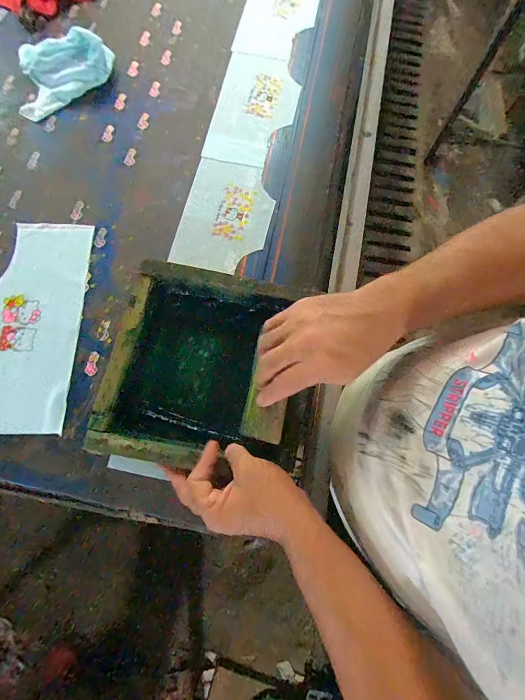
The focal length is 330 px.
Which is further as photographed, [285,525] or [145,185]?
[145,185]

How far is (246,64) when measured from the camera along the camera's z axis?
58.9cm

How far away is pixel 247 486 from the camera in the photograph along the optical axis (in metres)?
0.343

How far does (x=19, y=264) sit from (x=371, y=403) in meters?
0.531

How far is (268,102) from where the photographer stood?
578mm

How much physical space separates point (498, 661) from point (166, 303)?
1.422 feet

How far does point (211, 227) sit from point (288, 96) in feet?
0.962

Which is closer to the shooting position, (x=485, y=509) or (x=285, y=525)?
(x=485, y=509)

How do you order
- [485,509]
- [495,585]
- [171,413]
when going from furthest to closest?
[171,413]
[485,509]
[495,585]

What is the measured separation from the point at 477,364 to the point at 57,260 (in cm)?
55.5

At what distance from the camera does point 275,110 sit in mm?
570

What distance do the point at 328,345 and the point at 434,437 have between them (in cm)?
11.7

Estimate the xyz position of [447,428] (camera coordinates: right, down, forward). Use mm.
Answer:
(155, 66, 276)

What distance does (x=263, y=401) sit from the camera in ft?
1.129

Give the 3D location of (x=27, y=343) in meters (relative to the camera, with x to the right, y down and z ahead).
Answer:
(-0.330, -0.009, 0.462)

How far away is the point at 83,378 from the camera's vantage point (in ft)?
1.488

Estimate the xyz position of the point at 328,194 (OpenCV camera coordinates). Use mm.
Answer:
(110, -262, 554)

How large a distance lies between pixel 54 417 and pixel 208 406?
0.204 meters

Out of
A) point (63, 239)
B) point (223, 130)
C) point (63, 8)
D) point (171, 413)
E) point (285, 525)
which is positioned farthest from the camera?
point (63, 8)

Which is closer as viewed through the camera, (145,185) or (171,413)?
(171,413)

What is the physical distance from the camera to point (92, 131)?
555mm

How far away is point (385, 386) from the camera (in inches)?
13.61

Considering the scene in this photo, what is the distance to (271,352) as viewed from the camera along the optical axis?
0.328m
